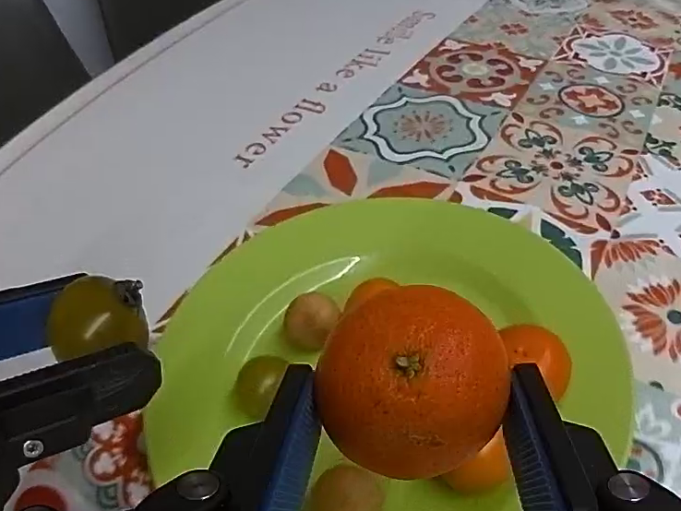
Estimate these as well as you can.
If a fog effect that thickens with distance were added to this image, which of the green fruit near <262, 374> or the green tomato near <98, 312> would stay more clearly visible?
the green tomato
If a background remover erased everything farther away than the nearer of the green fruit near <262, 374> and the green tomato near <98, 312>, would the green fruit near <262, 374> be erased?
yes
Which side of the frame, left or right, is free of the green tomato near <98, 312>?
right
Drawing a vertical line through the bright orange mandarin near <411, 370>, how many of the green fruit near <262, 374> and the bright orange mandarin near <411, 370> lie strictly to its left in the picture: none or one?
one
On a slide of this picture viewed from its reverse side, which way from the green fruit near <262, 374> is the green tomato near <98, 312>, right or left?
right
